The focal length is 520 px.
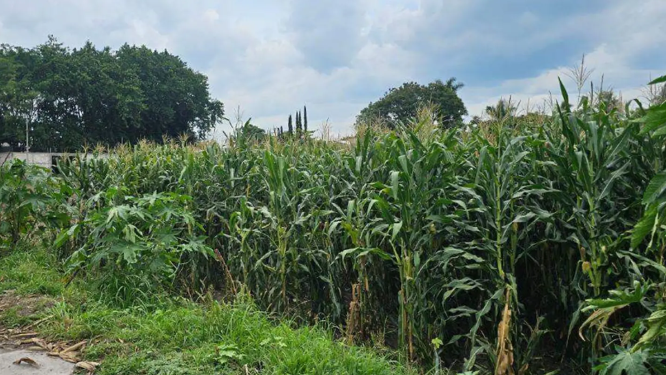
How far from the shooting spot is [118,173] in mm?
7384

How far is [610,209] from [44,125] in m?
37.8

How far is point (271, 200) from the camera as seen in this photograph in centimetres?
504

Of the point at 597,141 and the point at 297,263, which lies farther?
the point at 297,263

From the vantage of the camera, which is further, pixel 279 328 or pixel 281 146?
pixel 281 146

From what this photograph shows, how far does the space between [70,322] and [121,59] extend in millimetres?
41182

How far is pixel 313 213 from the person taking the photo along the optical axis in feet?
15.7

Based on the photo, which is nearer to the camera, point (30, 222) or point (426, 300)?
point (426, 300)

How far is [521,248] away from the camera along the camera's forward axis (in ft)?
13.4

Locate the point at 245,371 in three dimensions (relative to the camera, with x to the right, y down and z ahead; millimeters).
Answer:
(-502, 1055, 3000)

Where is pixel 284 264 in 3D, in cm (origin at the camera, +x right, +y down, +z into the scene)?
(-45, 70, 480)

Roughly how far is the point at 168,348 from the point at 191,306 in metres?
1.06

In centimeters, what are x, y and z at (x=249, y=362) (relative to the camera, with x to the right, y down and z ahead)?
(-51, 104, 313)

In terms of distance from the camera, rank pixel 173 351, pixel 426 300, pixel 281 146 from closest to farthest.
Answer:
pixel 173 351 → pixel 426 300 → pixel 281 146

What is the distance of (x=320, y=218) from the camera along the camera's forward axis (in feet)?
16.1

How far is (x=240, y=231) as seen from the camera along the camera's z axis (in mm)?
5013

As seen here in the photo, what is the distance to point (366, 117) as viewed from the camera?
764 cm

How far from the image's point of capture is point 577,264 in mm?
3621

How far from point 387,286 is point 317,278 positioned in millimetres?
741

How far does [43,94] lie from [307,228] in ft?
117

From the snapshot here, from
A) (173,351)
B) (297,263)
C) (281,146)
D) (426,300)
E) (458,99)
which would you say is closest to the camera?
(173,351)

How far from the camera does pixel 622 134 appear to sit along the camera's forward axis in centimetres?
335

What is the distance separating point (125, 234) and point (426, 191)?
8.64 ft
